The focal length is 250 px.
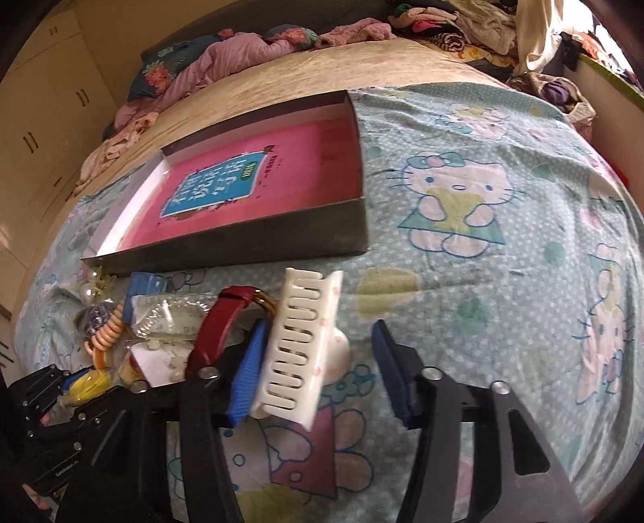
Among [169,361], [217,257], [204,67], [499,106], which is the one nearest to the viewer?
[169,361]

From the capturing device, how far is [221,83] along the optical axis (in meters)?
0.88

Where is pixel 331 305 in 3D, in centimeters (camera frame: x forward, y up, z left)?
(10.7, -1.8, -0.5)

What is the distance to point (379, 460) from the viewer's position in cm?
8.1

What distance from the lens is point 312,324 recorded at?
0.330 feet

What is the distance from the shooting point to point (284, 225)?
13.1cm

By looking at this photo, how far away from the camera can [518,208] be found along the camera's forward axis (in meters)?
0.13

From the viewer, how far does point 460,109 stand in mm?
246

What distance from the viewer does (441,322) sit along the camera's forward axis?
0.11 meters

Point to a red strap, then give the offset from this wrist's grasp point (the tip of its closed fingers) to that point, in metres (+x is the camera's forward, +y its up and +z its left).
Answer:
(219, 330), offset (-0.030, 0.008, 0.045)

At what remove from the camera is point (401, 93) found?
0.966 feet

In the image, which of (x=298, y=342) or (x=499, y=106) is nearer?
(x=298, y=342)

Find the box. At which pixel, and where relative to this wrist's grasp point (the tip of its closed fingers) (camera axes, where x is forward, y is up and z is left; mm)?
(242,237), offset (10, 52, 47)

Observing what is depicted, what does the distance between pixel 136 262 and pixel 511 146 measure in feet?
1.16

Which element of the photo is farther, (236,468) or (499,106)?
(499,106)

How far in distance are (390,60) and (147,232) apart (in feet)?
2.36

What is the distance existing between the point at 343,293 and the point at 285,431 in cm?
8.2

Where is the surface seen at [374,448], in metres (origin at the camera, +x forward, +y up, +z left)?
(0.086, -0.082, -0.024)
